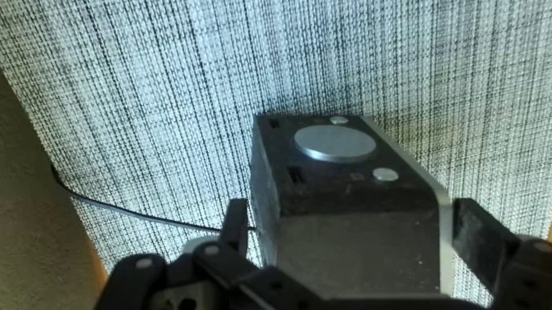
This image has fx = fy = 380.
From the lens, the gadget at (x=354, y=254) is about 5.6 inches away.
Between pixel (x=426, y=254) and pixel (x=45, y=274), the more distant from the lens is pixel (x=45, y=274).
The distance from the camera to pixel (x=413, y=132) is 9.8 inches.
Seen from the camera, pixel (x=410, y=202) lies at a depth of 5.6 inches.
